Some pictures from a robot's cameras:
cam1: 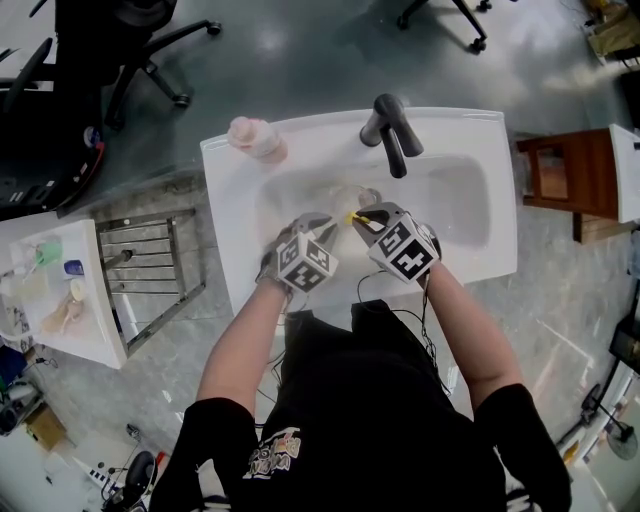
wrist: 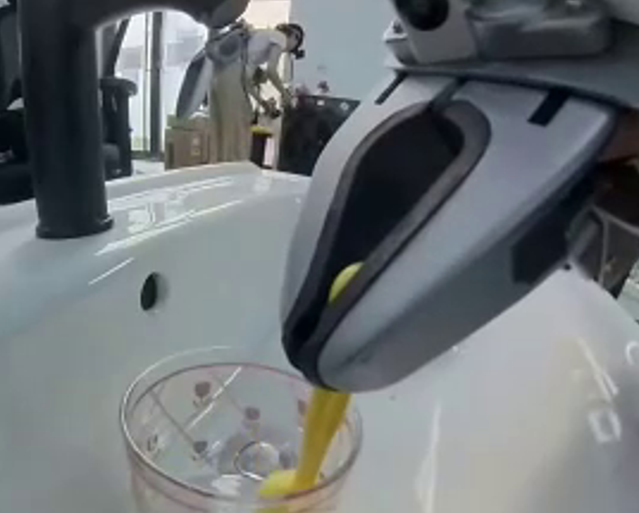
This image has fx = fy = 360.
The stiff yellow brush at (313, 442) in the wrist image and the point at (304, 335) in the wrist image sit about 39 mm from each other.
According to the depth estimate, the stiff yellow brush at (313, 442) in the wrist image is 109 mm from the camera.
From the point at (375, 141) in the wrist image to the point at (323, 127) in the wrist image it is 3005 mm.
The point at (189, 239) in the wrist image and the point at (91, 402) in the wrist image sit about 118 mm from each other.
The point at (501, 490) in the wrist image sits 203 mm from the camera.
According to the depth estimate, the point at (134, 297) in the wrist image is 169 mm from the camera.
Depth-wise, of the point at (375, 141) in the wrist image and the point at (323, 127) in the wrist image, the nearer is the point at (375, 141) in the wrist image.
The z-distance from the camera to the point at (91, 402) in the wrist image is 132 mm.
